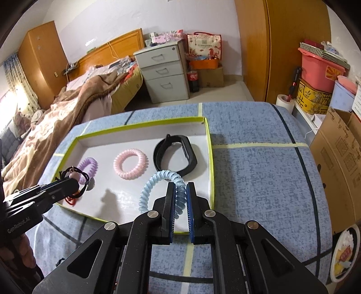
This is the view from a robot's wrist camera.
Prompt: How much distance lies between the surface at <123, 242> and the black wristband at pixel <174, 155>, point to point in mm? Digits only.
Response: 142

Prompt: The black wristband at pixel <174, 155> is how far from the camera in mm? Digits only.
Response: 193

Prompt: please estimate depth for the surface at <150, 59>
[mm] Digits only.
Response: 973

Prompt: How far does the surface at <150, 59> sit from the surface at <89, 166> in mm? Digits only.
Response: 1108

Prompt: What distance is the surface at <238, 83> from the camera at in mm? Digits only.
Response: 1363

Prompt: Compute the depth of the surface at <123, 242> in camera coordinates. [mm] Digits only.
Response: 62

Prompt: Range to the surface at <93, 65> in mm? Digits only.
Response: 1342

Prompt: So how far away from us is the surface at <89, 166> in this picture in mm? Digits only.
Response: 215

